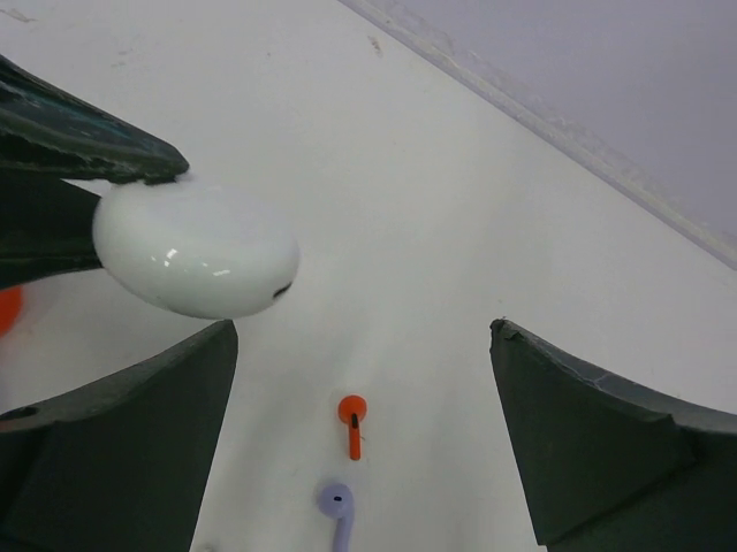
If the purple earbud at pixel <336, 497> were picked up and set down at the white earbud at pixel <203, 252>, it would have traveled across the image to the left.
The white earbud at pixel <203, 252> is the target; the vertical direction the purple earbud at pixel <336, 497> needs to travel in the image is up.
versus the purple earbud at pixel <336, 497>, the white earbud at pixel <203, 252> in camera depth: closer
